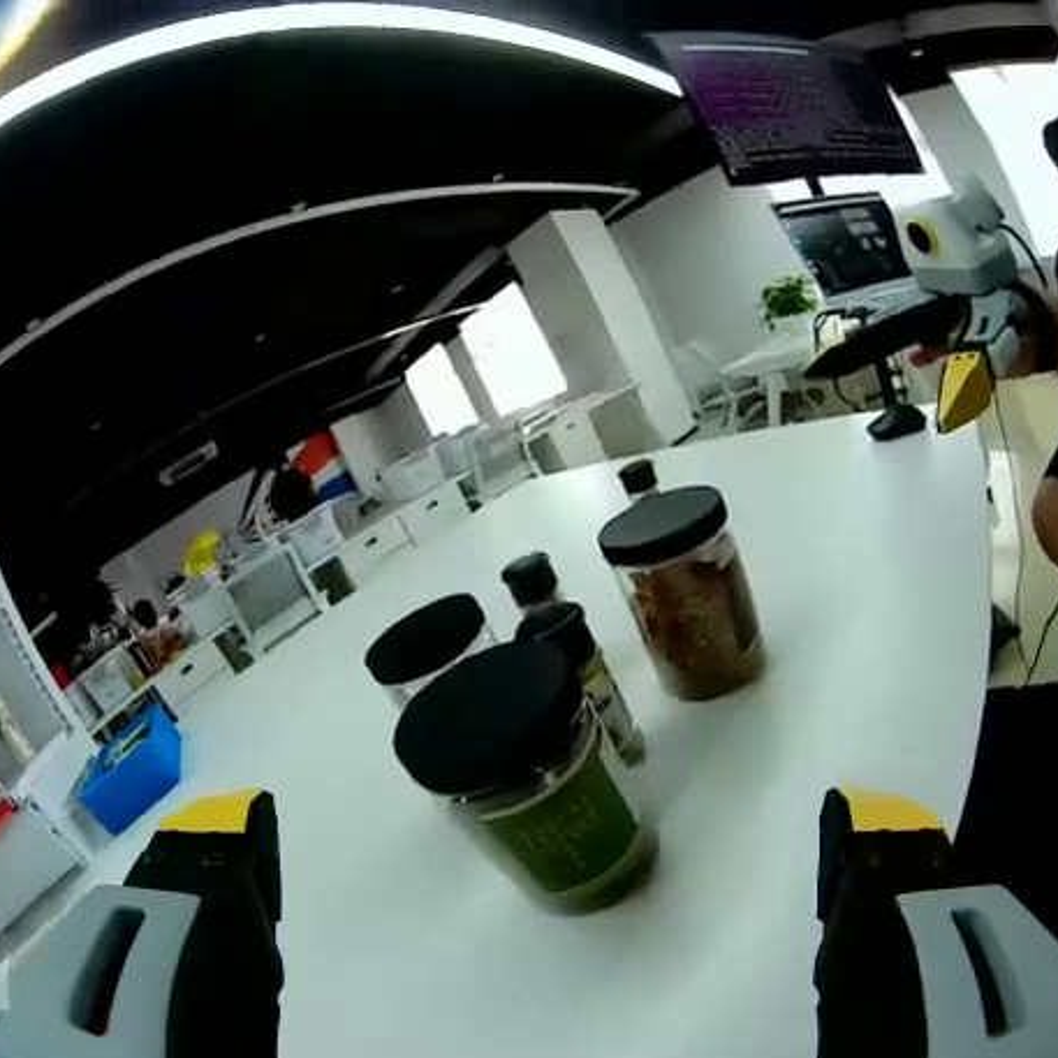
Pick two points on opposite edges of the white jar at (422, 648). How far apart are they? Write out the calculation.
Physical span ≈ 8.2 cm
Edges: (375, 683), (479, 606)
Span in the image = √((479 − 375)² + (683 − 606)²) = 129 px
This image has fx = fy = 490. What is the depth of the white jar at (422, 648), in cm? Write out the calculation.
Distance from the camera = focal length × physical span / span in the image = 490 × 8.2 / 129 = 31.1 cm
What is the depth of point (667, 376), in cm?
424.9
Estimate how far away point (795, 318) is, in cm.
228.0
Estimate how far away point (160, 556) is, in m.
5.60
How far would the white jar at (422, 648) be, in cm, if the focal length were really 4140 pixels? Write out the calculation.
Distance from the camera = focal length × physical span / span in the image = 4140 × 8.2 / 129 = 263.2 cm
